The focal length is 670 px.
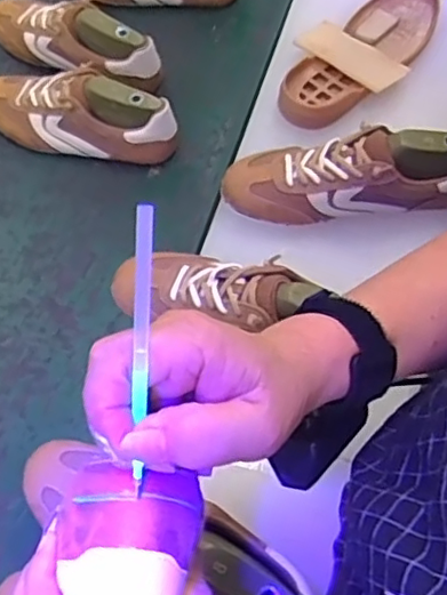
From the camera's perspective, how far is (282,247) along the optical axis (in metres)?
0.727

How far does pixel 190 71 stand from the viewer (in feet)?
2.985

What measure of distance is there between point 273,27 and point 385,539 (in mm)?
758

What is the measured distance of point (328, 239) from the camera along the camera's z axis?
2.384 ft

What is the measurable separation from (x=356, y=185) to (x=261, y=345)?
1.307ft

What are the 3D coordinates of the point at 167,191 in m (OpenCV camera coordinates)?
(-0.068, -0.126, 0.776)

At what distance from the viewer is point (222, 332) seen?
284 millimetres

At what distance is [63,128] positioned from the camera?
0.794 metres

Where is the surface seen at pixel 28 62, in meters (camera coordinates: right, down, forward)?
(-0.270, -0.324, 0.891)

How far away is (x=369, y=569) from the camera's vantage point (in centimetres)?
32.4

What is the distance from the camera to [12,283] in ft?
2.474

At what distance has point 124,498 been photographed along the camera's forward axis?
283 millimetres

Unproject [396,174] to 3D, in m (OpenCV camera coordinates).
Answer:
(0.162, -0.119, 0.650)

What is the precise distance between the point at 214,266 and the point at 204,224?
14.1 centimetres

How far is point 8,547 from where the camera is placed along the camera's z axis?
0.610 m
